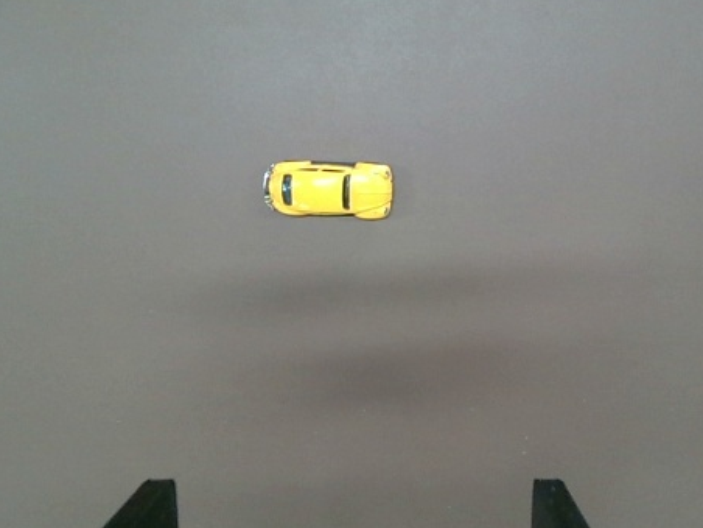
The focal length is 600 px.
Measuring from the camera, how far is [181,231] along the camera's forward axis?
55.2cm

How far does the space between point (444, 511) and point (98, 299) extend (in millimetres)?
388

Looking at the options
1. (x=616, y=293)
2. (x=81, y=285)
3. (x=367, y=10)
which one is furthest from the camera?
(x=81, y=285)

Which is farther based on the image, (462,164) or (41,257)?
(41,257)

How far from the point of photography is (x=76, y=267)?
566 millimetres

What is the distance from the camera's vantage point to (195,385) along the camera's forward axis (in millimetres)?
583

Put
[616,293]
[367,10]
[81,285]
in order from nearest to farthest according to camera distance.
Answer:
[367,10]
[616,293]
[81,285]

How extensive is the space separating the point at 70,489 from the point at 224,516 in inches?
6.09

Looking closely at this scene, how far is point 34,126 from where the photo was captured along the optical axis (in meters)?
0.54

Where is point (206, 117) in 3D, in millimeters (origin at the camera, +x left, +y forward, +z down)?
(124, 528, -126)

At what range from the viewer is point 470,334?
0.55 meters

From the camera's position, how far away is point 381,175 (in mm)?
506

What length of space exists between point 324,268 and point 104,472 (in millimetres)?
303

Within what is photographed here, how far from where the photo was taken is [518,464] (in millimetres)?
576

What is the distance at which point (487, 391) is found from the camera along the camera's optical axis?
1.845 feet

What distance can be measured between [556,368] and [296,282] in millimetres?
254

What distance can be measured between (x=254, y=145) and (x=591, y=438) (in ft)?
1.37

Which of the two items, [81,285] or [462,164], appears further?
[81,285]

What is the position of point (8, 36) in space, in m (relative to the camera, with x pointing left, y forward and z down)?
(0.288, 0.526, -0.191)

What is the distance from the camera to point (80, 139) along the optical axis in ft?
1.77

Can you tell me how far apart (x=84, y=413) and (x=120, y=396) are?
0.04m

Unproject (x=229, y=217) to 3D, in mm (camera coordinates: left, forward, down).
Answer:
(108, 546, -42)

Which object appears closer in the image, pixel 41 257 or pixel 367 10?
pixel 367 10
